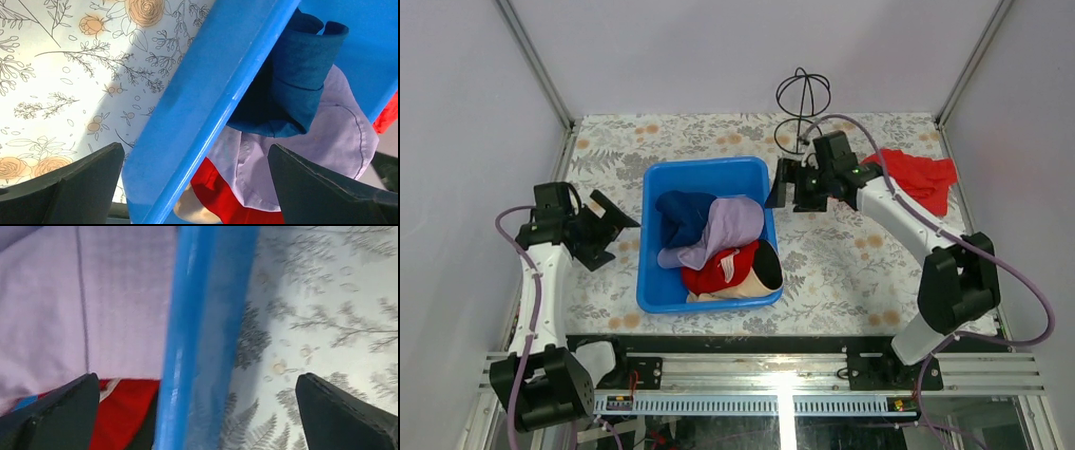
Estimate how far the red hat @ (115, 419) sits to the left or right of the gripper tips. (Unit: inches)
left by 2.1

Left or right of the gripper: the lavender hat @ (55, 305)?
left

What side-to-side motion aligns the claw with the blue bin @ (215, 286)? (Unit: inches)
right by 0.3

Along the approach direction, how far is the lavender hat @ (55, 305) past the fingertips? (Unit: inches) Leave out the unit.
2.3

